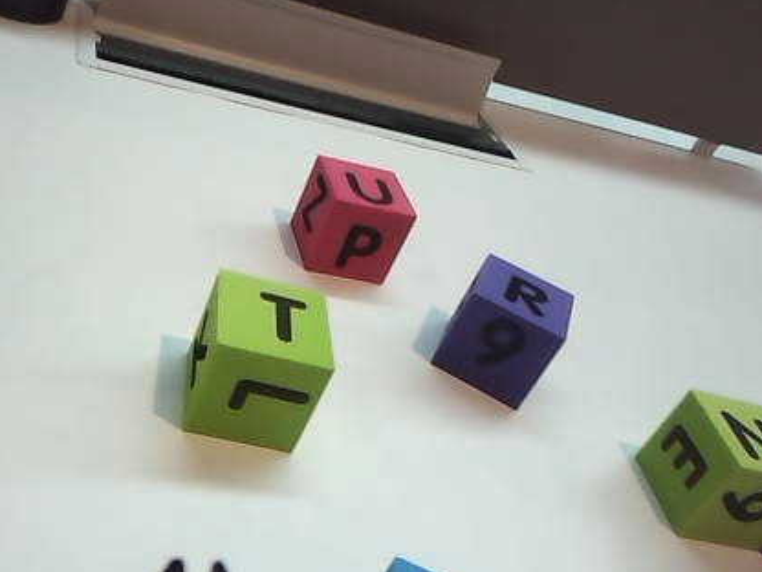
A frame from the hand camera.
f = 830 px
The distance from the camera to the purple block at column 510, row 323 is 418mm.
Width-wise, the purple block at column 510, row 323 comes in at 51mm.
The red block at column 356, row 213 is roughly 69mm across.
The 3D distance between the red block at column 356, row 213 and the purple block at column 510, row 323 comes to 102mm.
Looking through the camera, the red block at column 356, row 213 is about 460mm away.
